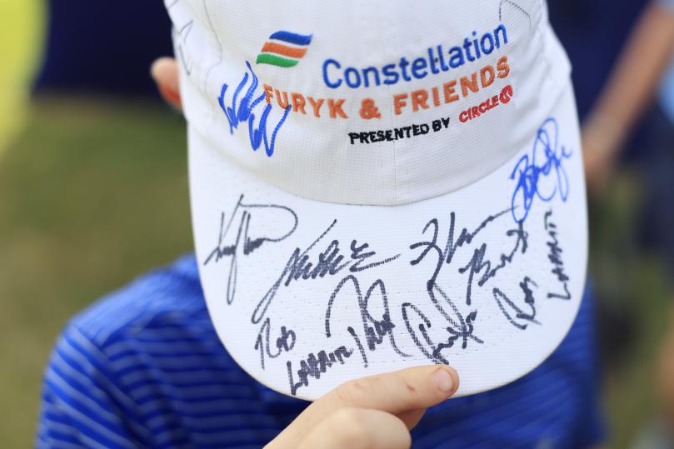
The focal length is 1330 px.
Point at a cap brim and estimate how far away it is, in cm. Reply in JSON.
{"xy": [396, 271], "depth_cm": 59.8}
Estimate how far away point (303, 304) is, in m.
0.599
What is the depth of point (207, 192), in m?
0.628
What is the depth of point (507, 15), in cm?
58.5
